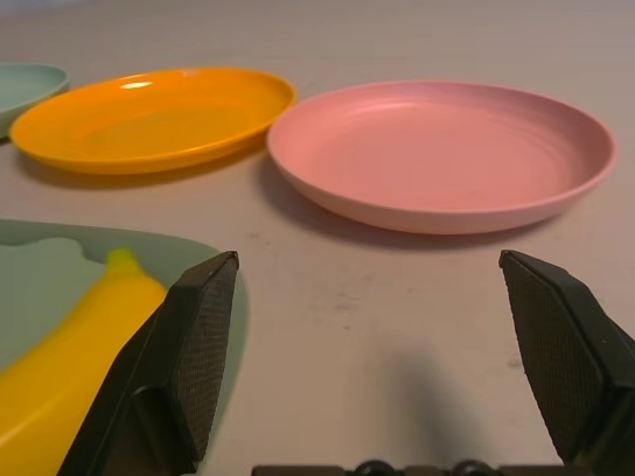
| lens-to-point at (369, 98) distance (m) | 0.348 |
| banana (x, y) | (46, 362) |
